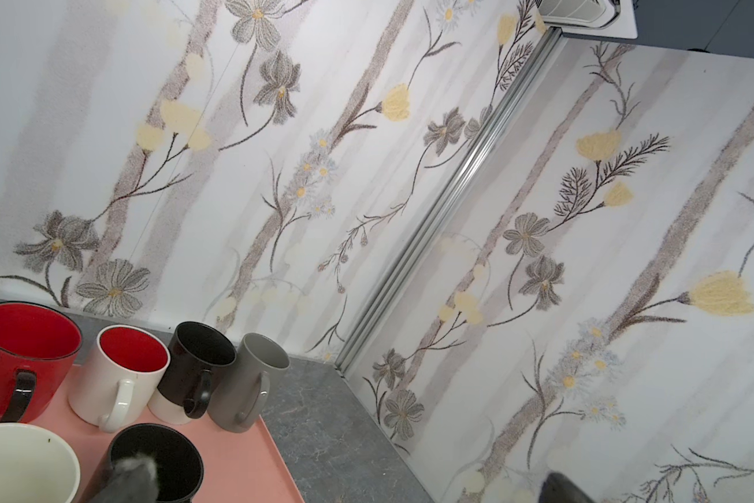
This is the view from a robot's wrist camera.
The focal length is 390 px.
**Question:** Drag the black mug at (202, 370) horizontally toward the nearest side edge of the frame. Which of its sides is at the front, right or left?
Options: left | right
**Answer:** left

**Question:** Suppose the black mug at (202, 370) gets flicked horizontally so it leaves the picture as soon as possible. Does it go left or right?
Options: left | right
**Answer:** left

